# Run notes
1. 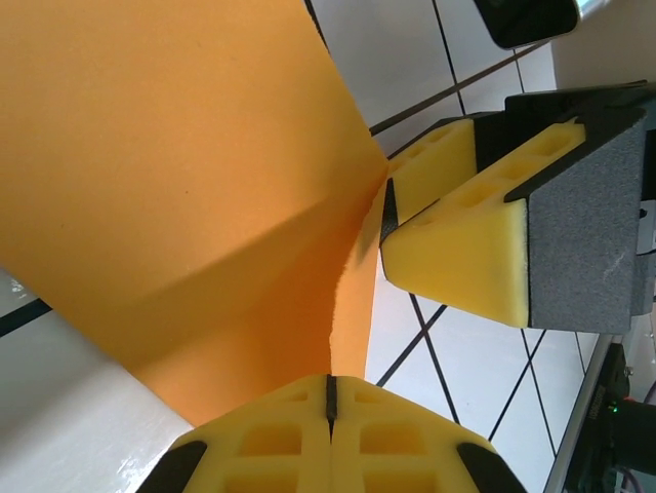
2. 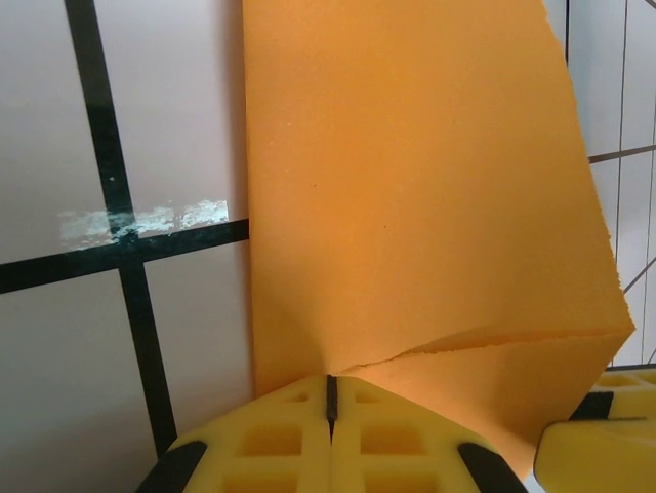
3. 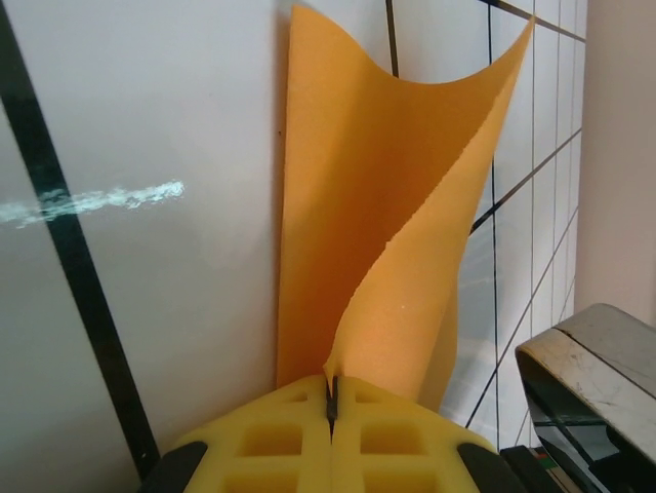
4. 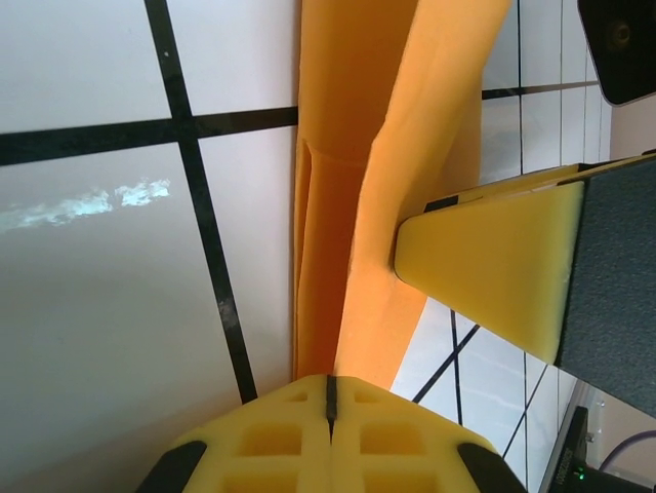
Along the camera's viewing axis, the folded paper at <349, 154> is 9.9 cm out.
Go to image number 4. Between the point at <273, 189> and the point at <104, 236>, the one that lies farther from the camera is the point at <273, 189>.
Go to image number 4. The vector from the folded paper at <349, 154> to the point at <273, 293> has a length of 3.8 cm.
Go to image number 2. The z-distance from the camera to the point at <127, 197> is 6.5 cm.
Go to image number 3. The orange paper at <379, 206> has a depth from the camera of 12.0 cm.
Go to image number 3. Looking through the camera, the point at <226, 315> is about 7.8 cm away.
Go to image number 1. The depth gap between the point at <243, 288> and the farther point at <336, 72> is 3.1 cm.
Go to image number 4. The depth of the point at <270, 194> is 8.6 cm.
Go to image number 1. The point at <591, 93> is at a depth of 12.8 cm.
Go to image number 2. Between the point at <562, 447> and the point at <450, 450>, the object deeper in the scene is the point at <562, 447>.
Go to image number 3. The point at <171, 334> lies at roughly 6.9 cm from the camera.
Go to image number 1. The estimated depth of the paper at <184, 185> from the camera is 12.0 cm.
